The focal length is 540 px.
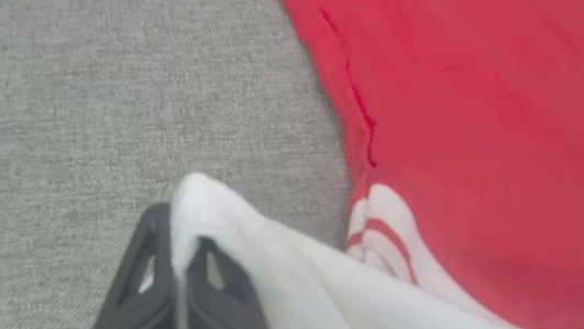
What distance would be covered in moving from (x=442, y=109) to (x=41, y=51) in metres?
0.12

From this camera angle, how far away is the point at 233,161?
0.15 m

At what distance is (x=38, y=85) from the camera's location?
148 millimetres

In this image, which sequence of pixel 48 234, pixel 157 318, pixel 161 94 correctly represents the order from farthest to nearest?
pixel 161 94 → pixel 48 234 → pixel 157 318

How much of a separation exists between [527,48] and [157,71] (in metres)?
0.12

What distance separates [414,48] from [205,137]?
7.5 centimetres

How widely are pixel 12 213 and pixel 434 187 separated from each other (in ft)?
0.37

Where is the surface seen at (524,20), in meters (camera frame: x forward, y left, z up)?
(0.197, -0.077, 0.049)

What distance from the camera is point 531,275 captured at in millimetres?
145

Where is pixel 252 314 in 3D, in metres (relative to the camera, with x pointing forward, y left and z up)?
(0.077, 0.006, -0.021)

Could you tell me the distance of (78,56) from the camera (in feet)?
0.51

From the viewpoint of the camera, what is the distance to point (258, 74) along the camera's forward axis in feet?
0.54

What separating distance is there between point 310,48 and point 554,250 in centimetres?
8.9

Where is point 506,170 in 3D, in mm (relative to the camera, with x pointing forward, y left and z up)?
(163, -59, -2)

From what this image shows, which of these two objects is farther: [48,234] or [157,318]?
[48,234]

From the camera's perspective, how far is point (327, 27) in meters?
0.18

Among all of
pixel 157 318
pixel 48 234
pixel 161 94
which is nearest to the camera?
pixel 157 318

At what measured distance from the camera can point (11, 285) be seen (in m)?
0.12

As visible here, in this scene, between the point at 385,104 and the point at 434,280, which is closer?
the point at 434,280

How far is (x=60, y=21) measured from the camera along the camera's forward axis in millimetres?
161

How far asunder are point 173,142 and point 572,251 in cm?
11.0

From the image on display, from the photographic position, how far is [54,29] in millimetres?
160
